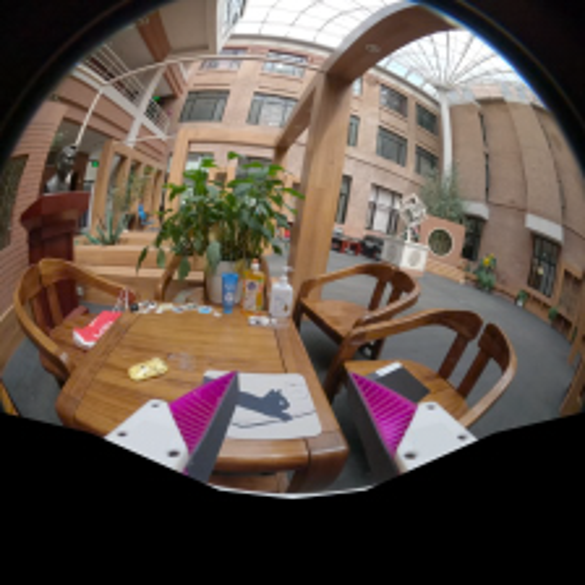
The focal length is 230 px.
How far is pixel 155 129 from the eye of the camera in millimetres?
4967

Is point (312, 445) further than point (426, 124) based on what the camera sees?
No

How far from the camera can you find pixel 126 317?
26.61 inches

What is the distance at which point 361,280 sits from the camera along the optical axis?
4.276m

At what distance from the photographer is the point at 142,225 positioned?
549.7 centimetres

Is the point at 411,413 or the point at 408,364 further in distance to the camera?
the point at 408,364

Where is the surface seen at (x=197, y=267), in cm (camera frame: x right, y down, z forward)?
(-88.5, -22.3, 198.2)

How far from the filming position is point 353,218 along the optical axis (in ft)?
25.271

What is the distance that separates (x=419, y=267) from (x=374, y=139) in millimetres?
5195

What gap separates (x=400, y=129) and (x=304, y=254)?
29.014 ft

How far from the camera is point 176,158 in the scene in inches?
151.53

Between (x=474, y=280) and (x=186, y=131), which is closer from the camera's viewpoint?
(x=186, y=131)

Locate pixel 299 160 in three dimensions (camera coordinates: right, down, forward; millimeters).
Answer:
(200, -4232, 6525)

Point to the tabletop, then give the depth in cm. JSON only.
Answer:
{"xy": [118, 393], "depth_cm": 36.4}

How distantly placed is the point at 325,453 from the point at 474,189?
9.650 meters

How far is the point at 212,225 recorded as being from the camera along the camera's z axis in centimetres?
116.9

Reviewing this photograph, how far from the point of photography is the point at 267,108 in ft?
19.014

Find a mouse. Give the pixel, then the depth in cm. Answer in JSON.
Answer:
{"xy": [265, 403], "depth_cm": 46.8}

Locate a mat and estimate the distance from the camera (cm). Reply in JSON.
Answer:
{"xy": [283, 411], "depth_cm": 45.3}

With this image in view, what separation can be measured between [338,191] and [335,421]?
1.850m
